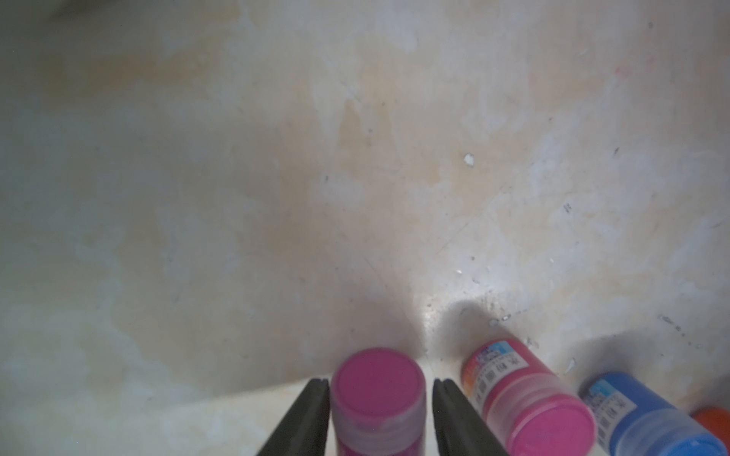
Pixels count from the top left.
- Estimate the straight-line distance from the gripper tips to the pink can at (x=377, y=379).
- Approximately 0.6 centimeters.
